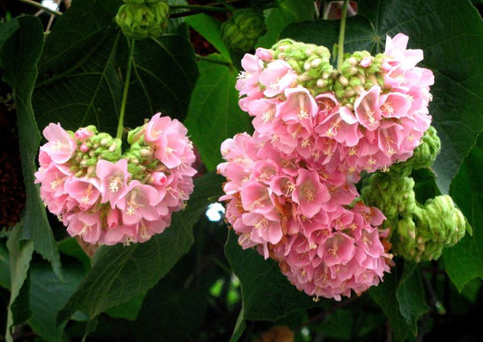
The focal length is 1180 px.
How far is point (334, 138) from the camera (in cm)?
72.5
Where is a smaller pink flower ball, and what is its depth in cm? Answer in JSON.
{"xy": [117, 180], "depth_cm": 79.3}
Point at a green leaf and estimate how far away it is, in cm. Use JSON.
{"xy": [140, 259], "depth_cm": 100.3}
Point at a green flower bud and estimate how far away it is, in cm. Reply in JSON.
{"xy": [429, 230], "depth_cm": 81.6}
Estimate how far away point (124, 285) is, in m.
1.00
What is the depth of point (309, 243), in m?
0.78
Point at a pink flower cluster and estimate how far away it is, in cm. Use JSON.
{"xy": [320, 166], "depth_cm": 76.0}
